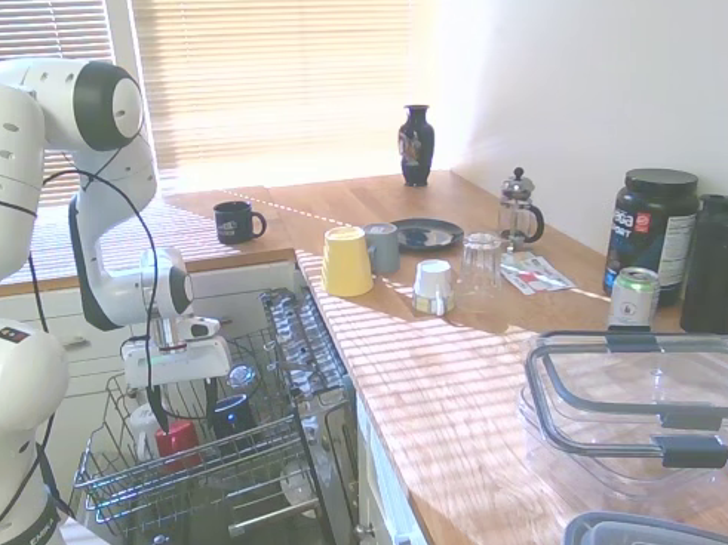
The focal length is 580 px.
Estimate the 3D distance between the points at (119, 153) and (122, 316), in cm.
30.3
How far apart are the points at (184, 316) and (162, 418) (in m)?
0.20
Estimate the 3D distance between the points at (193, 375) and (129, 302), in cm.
20.9
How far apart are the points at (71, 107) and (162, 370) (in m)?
0.58
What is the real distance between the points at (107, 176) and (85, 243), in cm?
13.9
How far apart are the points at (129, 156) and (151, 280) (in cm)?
24.5
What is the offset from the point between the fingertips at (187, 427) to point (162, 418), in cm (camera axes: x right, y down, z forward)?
-4.6, -2.0, -1.1
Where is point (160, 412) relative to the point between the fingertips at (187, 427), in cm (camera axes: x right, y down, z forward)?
-4.8, -3.2, -1.2
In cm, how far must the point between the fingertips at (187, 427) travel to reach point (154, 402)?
8.0
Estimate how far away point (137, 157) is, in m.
0.81
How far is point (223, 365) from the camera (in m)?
1.09
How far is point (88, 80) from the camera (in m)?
0.64
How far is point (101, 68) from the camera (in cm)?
65.2
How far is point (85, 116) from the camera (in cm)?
64.7
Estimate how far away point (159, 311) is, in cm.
97.8
